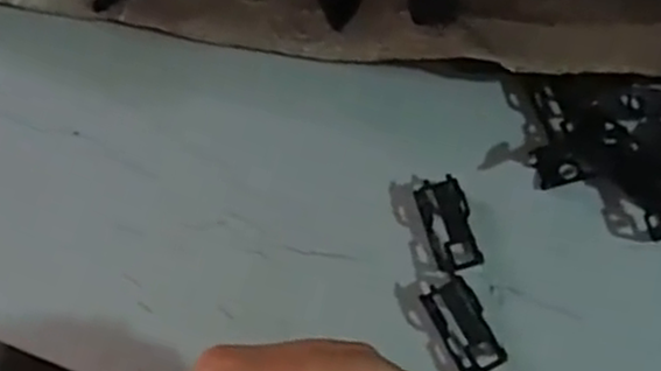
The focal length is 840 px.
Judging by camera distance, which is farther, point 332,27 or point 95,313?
point 332,27

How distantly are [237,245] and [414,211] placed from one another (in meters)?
0.078

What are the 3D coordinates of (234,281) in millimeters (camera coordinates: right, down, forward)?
(-40, 41, 351)

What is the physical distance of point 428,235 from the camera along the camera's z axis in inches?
14.18

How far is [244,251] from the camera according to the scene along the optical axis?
1.161ft

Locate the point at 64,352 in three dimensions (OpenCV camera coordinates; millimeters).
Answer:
(-106, 67, 330)

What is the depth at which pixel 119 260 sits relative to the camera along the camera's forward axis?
0.348 m

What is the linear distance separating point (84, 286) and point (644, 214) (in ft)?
0.790

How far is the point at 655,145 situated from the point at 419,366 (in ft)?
0.475

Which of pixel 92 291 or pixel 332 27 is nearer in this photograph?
pixel 92 291

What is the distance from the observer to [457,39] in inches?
14.37

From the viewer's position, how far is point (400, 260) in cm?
35.7

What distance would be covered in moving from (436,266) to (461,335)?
3.1 centimetres

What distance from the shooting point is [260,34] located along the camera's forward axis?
381 millimetres

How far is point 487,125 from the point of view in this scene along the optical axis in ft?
1.237

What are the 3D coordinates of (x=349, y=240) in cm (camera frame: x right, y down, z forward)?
(0.8, 2.4, 35.9)

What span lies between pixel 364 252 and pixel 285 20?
0.112 meters

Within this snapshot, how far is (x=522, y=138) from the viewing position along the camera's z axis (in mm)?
376

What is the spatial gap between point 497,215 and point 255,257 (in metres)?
0.108

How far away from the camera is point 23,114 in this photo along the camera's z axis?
1.199 feet
